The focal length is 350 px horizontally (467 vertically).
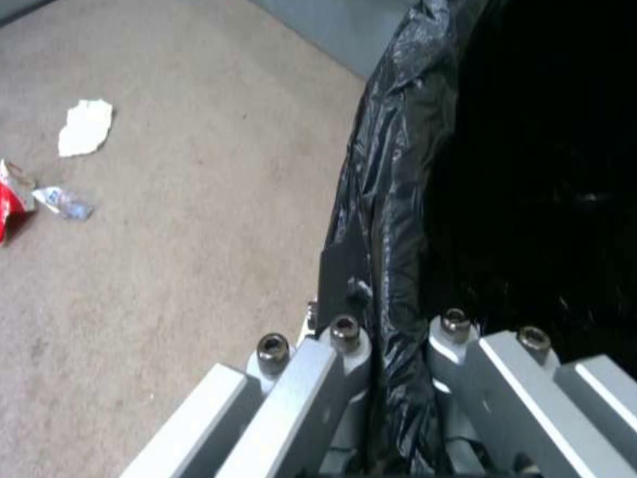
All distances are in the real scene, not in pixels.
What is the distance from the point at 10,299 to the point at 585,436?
80.0cm

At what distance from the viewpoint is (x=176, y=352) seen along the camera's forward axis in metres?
0.507

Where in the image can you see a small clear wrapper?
[67, 201]

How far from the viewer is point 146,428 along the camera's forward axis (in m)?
0.458

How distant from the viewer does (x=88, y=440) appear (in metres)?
0.464

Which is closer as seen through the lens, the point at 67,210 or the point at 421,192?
the point at 421,192

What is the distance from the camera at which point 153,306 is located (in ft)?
1.826

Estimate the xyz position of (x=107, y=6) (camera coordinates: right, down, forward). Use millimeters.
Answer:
(-718, -592, 1221)

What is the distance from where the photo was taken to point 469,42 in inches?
5.07

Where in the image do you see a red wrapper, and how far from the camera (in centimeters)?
(1, 210), 67.7 centimeters

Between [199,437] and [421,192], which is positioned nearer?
[199,437]

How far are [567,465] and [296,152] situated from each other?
2.127ft

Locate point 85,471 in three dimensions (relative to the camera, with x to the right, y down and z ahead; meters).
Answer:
(-0.292, 0.218, 0.444)

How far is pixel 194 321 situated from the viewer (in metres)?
0.529

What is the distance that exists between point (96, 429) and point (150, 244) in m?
0.239

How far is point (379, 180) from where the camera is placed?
125 mm

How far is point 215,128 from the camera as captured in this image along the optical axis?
30.23 inches

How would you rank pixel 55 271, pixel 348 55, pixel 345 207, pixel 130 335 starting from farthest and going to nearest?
pixel 348 55, pixel 55 271, pixel 130 335, pixel 345 207

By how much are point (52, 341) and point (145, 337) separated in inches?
6.21
